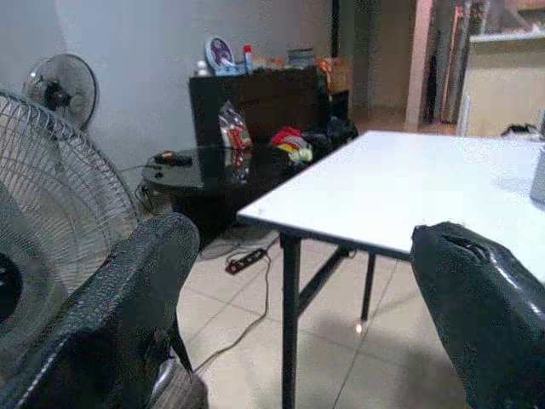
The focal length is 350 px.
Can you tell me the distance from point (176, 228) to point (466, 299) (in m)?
0.068

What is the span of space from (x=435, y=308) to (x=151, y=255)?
69mm

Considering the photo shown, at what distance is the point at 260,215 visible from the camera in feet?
1.806

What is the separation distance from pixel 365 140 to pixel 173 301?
35.91 inches

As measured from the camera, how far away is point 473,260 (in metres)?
0.073

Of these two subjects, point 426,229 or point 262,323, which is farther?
point 262,323

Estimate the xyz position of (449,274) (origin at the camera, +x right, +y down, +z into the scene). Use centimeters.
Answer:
(4.0, 1.6, 8.0)

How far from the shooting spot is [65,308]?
6.1 centimetres

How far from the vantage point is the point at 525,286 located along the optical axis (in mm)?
63

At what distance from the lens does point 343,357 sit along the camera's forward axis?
0.998m

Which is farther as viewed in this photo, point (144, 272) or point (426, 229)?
point (426, 229)

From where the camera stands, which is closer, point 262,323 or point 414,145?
point 414,145

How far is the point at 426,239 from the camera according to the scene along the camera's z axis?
9.0 cm

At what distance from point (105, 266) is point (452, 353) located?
0.258 feet

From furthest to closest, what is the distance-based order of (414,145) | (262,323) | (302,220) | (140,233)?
(262,323), (414,145), (302,220), (140,233)

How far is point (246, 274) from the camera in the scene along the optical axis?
54.60 inches

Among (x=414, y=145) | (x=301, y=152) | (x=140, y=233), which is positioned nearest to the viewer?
(x=140, y=233)

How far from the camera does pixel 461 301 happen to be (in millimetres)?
75

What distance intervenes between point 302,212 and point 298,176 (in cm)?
16.2

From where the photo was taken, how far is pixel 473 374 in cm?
7.1

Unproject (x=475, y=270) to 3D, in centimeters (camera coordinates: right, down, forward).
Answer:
(4.2, 1.3, 7.2)

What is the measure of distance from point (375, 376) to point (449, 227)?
0.993m

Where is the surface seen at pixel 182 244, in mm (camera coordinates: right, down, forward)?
(-23, 9, 87)
